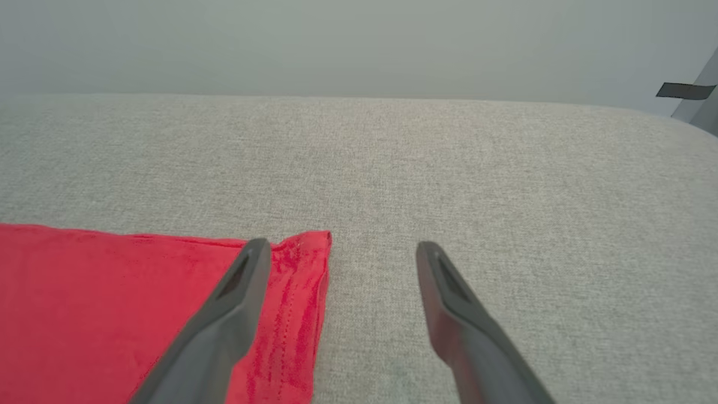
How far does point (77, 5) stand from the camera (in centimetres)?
47.0

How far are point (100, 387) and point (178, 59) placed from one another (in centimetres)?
49.5

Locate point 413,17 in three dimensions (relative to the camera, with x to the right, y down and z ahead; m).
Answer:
(0.063, -0.219, 0.450)

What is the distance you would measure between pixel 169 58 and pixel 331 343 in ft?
1.706

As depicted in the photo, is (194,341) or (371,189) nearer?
(194,341)

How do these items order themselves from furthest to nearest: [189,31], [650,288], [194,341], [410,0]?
[189,31], [410,0], [650,288], [194,341]

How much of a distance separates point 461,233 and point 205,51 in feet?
1.511

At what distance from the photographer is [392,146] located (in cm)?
26.4

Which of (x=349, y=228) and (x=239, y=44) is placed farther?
(x=239, y=44)

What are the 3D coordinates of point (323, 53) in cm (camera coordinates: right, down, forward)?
(-4.8, -19.5, 49.0)

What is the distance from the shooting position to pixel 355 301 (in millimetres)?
170

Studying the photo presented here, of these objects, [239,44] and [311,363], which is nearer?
[311,363]

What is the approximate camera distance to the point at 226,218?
0.662ft

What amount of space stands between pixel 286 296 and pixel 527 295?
0.368ft

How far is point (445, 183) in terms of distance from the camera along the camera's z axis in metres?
0.234

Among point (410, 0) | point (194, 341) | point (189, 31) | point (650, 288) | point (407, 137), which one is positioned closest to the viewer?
point (194, 341)

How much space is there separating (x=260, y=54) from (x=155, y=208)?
14.03 inches

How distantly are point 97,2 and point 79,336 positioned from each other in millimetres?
509

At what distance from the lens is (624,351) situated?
6.33 inches

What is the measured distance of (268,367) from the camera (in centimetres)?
14.1

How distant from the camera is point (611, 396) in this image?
5.79 inches

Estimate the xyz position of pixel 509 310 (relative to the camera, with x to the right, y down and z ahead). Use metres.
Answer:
(0.068, 0.050, 0.171)

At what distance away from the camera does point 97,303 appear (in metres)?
0.159
